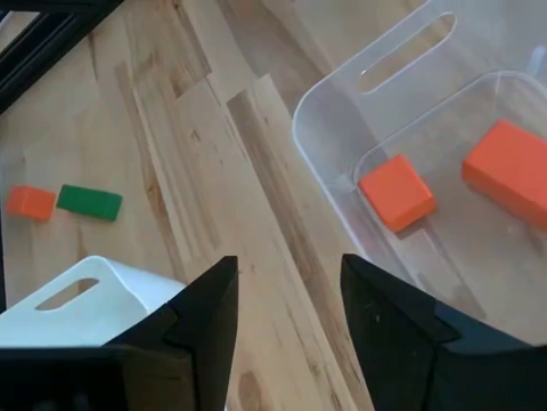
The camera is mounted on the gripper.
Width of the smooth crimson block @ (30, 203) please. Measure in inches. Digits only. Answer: 1.2
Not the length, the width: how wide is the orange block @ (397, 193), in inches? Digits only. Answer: 1.2
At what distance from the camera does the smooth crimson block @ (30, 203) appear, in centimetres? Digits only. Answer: 37.7
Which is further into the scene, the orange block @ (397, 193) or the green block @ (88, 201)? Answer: green block
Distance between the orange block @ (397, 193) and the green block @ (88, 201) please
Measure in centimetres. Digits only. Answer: 28.3
